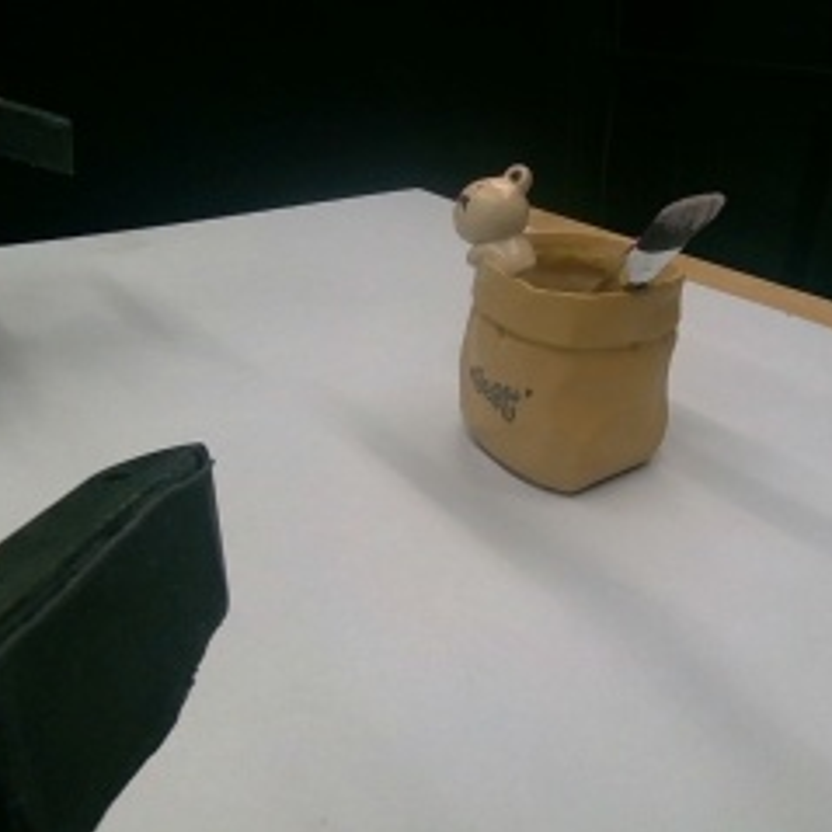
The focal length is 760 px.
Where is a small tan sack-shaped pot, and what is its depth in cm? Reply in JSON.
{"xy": [569, 339], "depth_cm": 24.7}
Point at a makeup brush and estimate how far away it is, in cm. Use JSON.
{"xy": [684, 217], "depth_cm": 21.4}
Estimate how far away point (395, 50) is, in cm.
110.1
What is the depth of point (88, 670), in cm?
6.4
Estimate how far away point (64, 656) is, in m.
0.061
